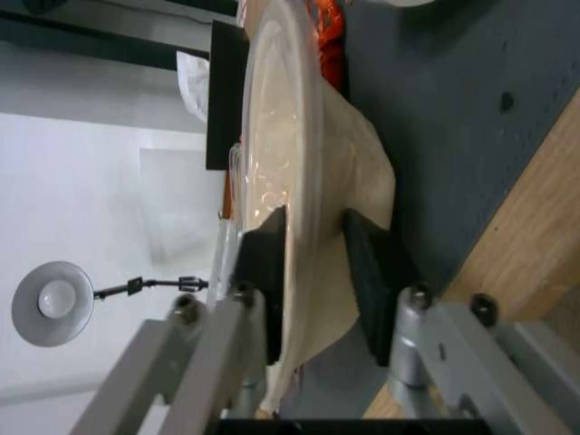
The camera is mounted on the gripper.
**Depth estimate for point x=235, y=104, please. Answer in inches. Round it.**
The depth is 26 in.

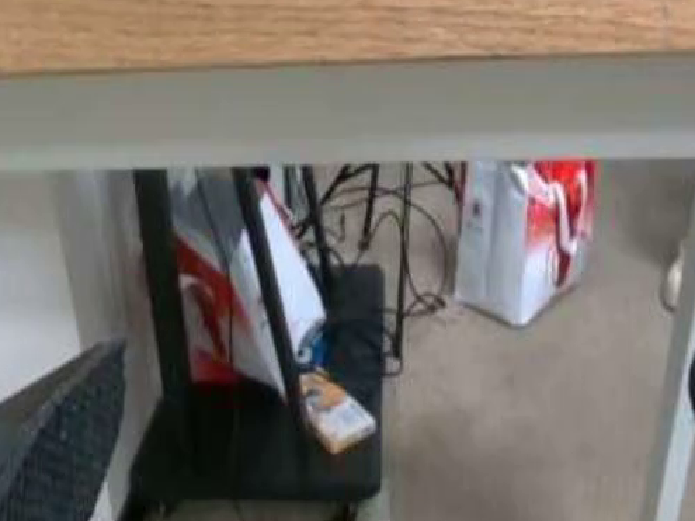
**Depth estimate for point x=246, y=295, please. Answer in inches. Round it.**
The depth is 47 in.

